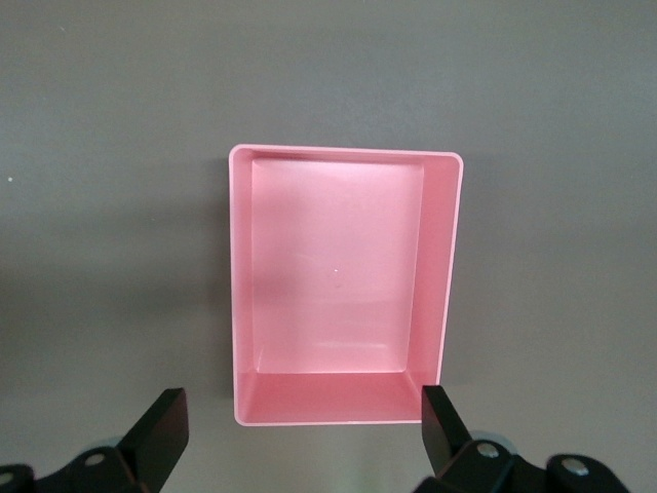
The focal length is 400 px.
Determine the axial distance between the fingertips and the pink bin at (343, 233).
[A] 57.8 in [B] 7.1 in [C] 28.7 in [D] 14.3 in
D
Give the up/down error between the gripper's forward axis and the pink bin, measured in the wrist camera view.
[A] down 1.5 in [B] up 1.5 in
B
Is the pink bin positioned to the left or right of the gripper in this frame?
[A] left [B] right
B
